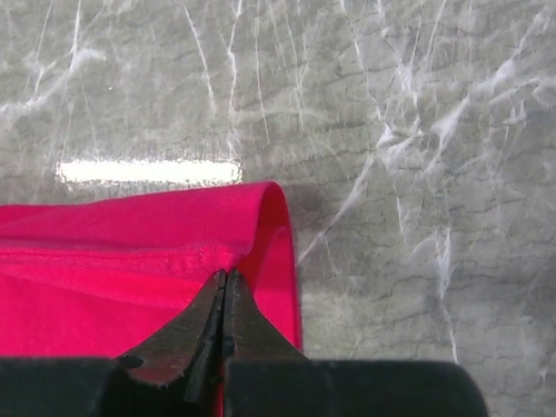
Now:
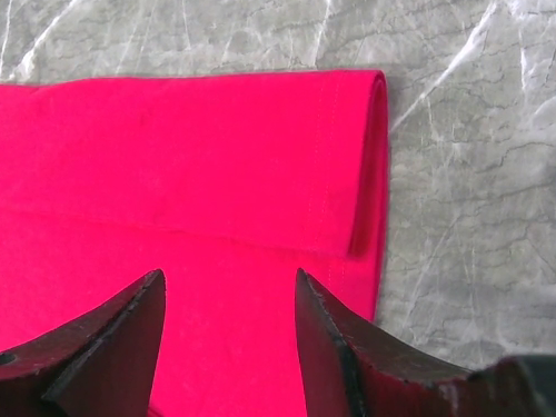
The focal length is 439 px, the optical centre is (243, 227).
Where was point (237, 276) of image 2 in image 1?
hidden
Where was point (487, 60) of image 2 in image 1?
[370, 206]
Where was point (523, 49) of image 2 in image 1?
[398, 198]
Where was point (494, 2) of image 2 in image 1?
[371, 157]
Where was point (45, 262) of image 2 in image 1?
out of view
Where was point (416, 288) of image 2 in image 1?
hidden
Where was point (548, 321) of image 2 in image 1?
out of view
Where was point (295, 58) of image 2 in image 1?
hidden
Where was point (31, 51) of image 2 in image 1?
out of view
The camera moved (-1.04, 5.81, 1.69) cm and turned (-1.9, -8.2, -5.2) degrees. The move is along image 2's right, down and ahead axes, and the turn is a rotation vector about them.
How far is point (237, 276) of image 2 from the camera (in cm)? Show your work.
Match in image 1: hidden, so can't triangulate
Depth by eye ≈ 23.0 cm
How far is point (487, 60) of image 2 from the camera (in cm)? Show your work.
Match in image 1: (370, 206)
Lens distortion: small
With the camera's turn undone = (370, 206) rotated by (1.9, 8.2, 5.2) degrees = (444, 205)
Parallax in y = 205 - 60 = 145 px
Pixels from centre = 205 - 227 = -22 px
Depth = (focal length · move down - pixels from centre · move ahead) / parallax = (439 · 5.81 - (-22) · 1.69) / 145 = (2550.59 - (-37.18)) / 145 = 2587.77 / 145 = 17.8 cm
